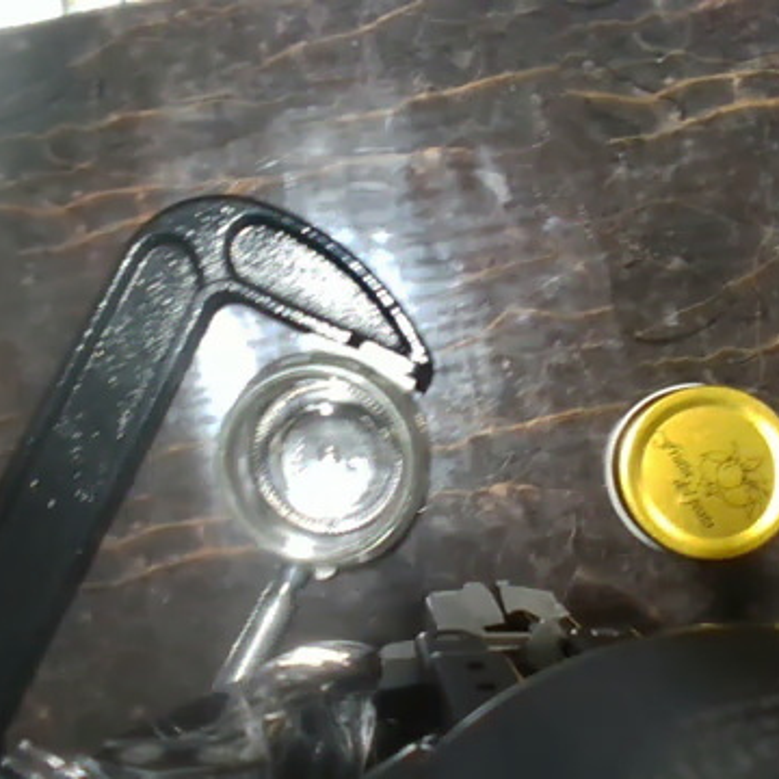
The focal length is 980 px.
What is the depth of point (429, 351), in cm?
41.5
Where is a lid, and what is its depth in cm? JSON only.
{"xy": [708, 477], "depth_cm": 39.2}
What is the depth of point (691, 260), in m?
0.411
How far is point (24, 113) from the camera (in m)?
0.430
